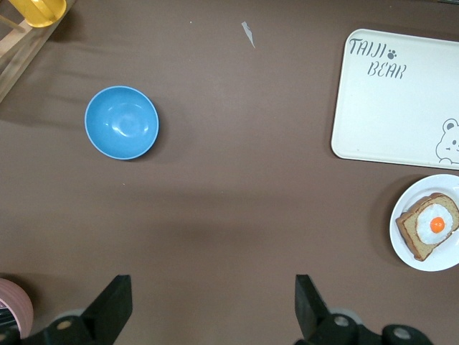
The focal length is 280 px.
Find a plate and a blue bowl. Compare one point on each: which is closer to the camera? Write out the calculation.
Plate: at (443, 258), depth ≈ 63.1 cm
Blue bowl: at (122, 122), depth ≈ 55.2 cm
Comparison: 55.2 < 63.1
Closer to the camera: blue bowl
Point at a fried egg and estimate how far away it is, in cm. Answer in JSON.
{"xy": [434, 226], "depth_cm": 60.0}
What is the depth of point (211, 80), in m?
0.565
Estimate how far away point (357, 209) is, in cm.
62.6
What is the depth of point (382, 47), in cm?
57.6
